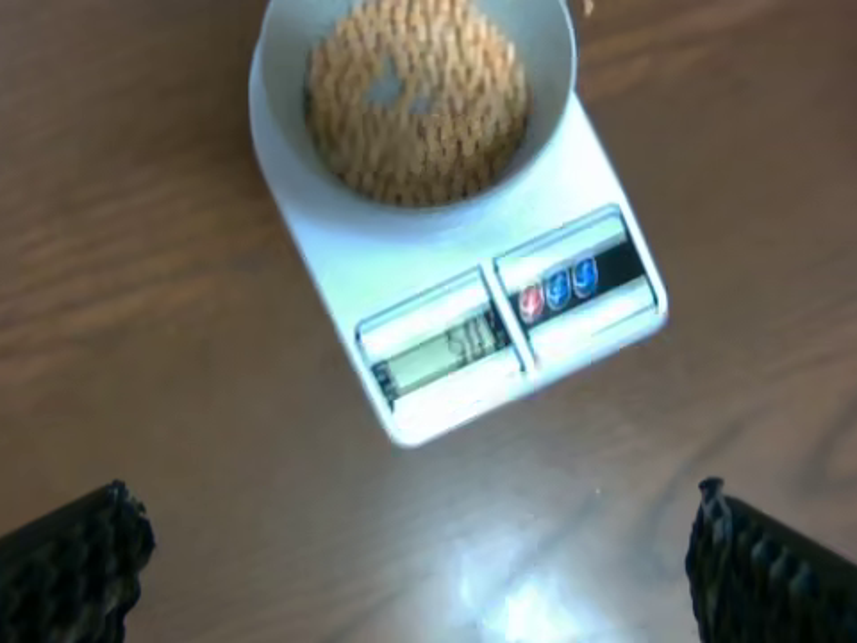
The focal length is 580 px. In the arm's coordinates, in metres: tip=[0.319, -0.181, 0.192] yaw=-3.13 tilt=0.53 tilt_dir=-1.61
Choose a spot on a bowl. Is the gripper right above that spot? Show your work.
Bowl: pixel (282, 50)
Spot straight below the gripper: (412, 420)
Offset right in the picture ≈ -0.052 m
Offset up in the picture ≈ 0.149 m
Picture right, in the arm's axes = (cos(yaw), sin(yaw)) = (cos(-3.13), sin(-3.13)) = (-1.000, -0.012)
Picture up, in the arm's axes = (-sin(yaw), cos(yaw)) = (0.012, -1.000)
Move = offset right · picture right + offset up · picture up = -0.052 · (-1.000, -0.012) + 0.149 · (0.012, -1.000) = (0.054, -0.148) m
Goal = tip + move = (0.319, -0.181) + (0.054, -0.148) = (0.373, -0.329) m
Distance to move = √(0.054² + (-0.148)²) = 0.158 m
Lined up (within 0.02 m)? 0.158 ≥ 0.02, so no
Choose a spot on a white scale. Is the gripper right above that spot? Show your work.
White scale: pixel (488, 295)
Spot straight below the gripper: (412, 420)
Offset right in the picture ≈ 0.036 m
Offset up in the picture ≈ 0.060 m
Picture right, in the arm's axes = (cos(yaw), sin(yaw)) = (cos(-3.13), sin(-3.13)) = (-1.000, -0.012)
Picture up, in the arm's axes = (-sin(yaw), cos(yaw)) = (0.012, -1.000)
Move = offset right · picture right + offset up · picture up = 0.036 · (-1.000, -0.012) + 0.060 · (0.012, -1.000) = (-0.035, -0.060) m
Goal = tip + move = (0.319, -0.181) + (-0.035, -0.060) = (0.284, -0.241) m
Distance to move = √((-0.035)² + (-0.060)²) = 0.069 m
Lined up (within 0.02 m)? 0.069 ≥ 0.02, so no
